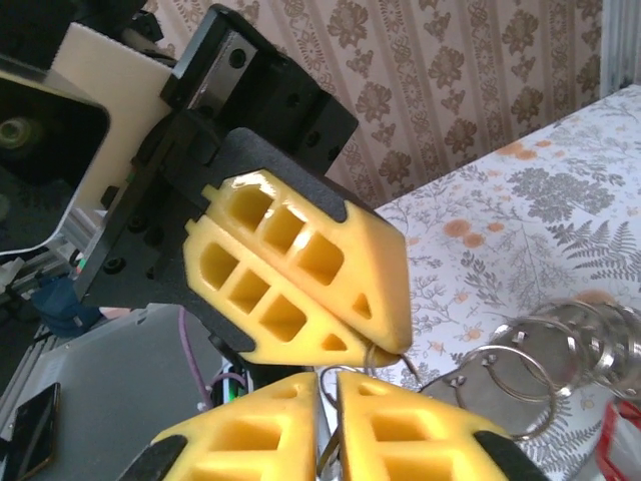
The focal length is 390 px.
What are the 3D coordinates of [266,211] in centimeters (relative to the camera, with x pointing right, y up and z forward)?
(-1.6, 0.8, 11.0)

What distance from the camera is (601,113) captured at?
0.67 m

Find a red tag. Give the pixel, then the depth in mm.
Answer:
[619, 438], 326 mm

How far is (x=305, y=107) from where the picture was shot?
5.60 inches

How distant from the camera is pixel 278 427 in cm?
7.0

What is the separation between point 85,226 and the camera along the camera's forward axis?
0.67 meters

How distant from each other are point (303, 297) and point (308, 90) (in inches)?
3.08

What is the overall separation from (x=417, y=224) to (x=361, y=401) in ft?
1.92

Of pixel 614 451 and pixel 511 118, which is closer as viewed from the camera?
pixel 614 451

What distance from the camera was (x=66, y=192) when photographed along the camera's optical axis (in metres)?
0.09

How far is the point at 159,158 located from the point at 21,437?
0.70 meters

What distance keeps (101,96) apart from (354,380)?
9.2cm

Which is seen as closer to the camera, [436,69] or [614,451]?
[614,451]

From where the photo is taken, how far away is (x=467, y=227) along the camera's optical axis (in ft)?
1.92

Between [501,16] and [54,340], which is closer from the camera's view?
[501,16]

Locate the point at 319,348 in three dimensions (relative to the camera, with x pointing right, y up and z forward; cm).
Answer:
(-0.1, -2.7, 9.9)

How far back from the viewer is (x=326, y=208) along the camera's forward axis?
0.10 meters

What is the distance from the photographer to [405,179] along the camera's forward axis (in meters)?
0.79
